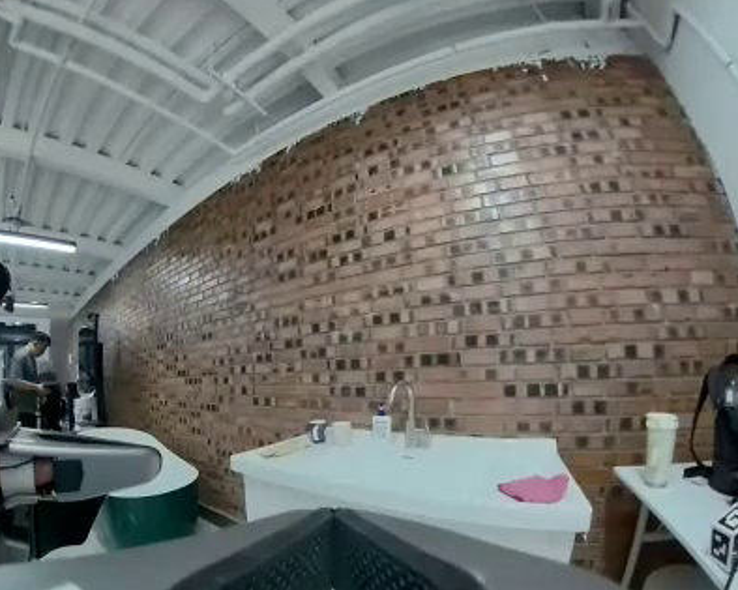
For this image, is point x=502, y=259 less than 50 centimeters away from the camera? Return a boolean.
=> False
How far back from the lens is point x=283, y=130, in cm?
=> 165.1 centimeters.
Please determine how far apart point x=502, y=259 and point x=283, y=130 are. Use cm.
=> 145.3 centimeters.
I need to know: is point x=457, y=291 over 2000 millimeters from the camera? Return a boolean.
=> False
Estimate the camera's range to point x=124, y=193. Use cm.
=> 230.1 centimeters.
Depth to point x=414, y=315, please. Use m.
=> 1.153 meters.
